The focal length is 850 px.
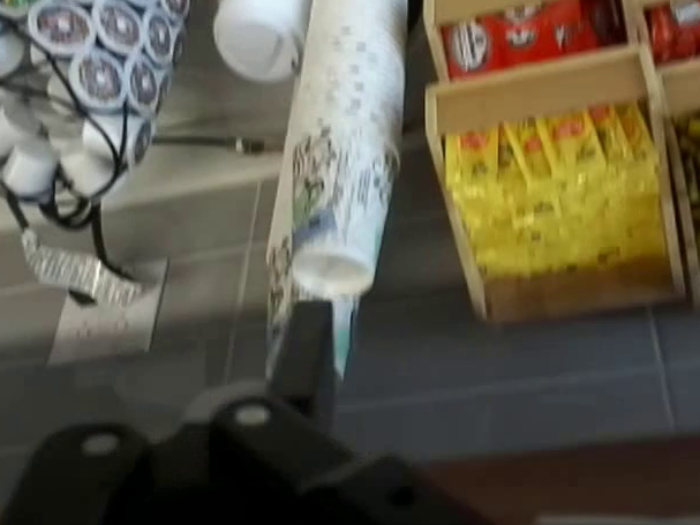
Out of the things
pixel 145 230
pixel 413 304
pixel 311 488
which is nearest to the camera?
pixel 311 488

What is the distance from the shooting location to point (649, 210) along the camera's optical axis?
60.9 centimetres

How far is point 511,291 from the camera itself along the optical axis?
2.184 ft

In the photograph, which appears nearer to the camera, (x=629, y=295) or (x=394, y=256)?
(x=629, y=295)

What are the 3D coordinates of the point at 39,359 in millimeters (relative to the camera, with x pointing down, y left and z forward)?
(102, 327, 920)

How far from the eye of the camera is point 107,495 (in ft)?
0.327

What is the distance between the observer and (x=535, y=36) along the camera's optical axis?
2.167ft

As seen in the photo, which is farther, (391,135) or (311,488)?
(391,135)

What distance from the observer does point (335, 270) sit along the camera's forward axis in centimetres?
59.5

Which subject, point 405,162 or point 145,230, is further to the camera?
point 145,230

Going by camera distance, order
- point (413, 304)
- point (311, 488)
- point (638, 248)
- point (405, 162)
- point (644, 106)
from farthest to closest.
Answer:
point (405, 162)
point (413, 304)
point (638, 248)
point (644, 106)
point (311, 488)

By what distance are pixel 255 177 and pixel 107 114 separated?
0.289m

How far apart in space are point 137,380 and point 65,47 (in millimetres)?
339

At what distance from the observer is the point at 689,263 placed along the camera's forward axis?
631 mm

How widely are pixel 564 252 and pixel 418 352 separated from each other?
0.166 meters

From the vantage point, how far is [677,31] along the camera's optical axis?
64.9cm

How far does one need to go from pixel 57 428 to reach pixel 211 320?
18.2cm

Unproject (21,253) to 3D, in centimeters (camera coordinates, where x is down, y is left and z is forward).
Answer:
(-1.2, 38.8, 102.9)

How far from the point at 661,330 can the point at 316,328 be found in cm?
58.5

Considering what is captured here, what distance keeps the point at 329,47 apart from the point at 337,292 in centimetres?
22.7

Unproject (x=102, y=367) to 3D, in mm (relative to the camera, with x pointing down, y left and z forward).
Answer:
(107, 252, 885)

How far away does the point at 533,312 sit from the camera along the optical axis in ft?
2.187

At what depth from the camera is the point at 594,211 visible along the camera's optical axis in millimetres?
615
